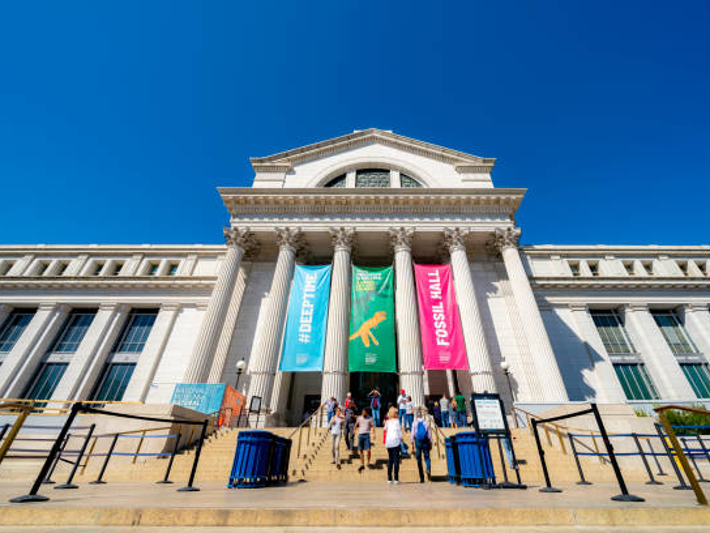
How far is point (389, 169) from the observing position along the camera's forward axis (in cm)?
2676

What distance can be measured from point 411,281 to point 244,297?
11056 millimetres

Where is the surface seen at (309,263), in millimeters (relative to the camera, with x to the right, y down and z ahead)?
(-3308, -273, 24592)

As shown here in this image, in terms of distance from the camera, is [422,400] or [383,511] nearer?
[383,511]

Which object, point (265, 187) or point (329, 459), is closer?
point (329, 459)

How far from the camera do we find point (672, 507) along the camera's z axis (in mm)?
3506

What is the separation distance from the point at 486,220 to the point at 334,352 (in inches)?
536

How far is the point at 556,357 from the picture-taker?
65.4 ft

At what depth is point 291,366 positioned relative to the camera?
53.1 feet

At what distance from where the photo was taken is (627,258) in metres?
24.2

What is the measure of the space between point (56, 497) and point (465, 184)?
2510 centimetres

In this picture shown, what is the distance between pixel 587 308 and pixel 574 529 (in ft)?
76.3

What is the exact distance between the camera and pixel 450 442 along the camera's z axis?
25.5 feet

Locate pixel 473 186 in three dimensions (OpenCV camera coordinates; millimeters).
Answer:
(8983, -6098, 24132)

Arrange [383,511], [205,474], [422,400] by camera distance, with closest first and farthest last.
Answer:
[383,511] < [205,474] < [422,400]

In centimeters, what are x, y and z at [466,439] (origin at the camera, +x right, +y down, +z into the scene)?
(248, 382, 707)

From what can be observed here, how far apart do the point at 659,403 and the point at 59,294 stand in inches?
1545

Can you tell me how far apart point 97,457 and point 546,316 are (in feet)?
77.6

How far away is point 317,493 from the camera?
5.96 metres

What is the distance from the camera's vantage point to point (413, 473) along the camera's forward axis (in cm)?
857

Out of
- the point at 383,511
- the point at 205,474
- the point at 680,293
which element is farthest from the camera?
the point at 680,293

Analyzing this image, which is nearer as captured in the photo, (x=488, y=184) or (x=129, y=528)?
(x=129, y=528)

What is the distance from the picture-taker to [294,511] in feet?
12.0
